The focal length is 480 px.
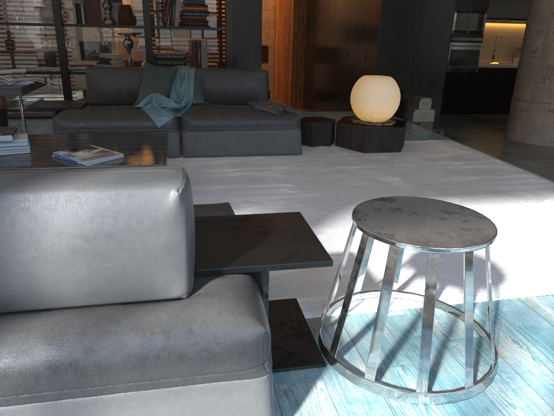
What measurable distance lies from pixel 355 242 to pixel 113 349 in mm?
1616

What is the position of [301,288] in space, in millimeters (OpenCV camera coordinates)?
(106, 344, 2057)

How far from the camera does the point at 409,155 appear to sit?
430cm

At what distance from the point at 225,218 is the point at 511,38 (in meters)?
10.6

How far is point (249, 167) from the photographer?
3820 mm

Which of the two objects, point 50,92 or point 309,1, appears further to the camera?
point 309,1

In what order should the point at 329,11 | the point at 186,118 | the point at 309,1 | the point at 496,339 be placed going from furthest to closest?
1. the point at 309,1
2. the point at 329,11
3. the point at 186,118
4. the point at 496,339

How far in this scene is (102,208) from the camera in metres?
1.14

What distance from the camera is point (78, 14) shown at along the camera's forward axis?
5.76 m

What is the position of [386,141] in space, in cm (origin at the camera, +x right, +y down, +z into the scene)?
(99, -61, 435)

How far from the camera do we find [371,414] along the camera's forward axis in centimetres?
139

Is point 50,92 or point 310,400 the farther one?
point 50,92

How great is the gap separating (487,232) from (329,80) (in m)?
6.94

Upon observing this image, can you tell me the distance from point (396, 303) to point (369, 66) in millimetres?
5002

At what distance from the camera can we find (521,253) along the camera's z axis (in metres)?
2.43

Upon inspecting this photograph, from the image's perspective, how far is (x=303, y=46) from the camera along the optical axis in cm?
947

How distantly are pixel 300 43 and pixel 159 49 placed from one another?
159 inches

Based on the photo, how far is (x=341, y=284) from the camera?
6.90 ft

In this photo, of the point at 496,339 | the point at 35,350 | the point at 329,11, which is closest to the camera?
the point at 35,350

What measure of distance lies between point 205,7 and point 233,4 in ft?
1.54

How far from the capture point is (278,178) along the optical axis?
355 cm

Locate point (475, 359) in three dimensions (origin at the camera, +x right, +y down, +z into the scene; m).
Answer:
(0.68, 0.52, 1.64)

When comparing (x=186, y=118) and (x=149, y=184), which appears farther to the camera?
(x=186, y=118)
